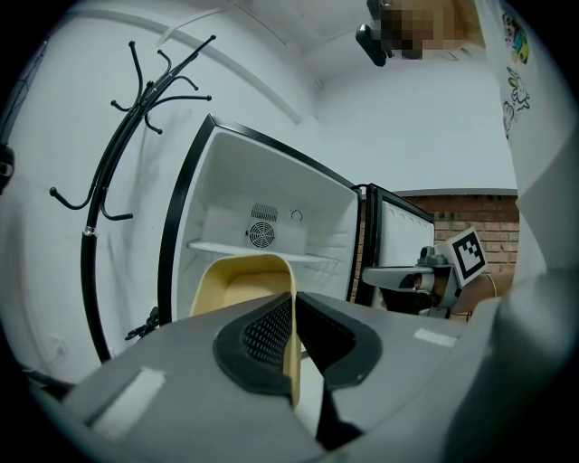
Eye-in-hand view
Input: Under 10 centimeters from the camera, pixel (183, 251)? (Y/N)
Output: N
Input: Depth check: which is nearer the camera, pixel (181, 255) or pixel (247, 108)? Reply in plain English.
Output: Pixel (181, 255), by the look of it.
Input: Tell me how far into the scene pixel (306, 271) sits, measured from the camera. [centimeters] Reply in plain English.
Output: Approximately 47.1 centimeters.
Input: If I'm looking through this camera, how far away is pixel (297, 224) in centimeters? Reply in plain English.
Output: Its depth is about 49.7 centimeters.
Input: Pick the nearer of pixel (220, 165) and pixel (281, 119). Reply in plain English.
Output: The closer one is pixel (220, 165).
Input: I need the actual distance from pixel (181, 255) to pixel (220, 165), not the on-screen one. [centimeters] Reply in plain English.
Output: 20.9 centimeters or so.
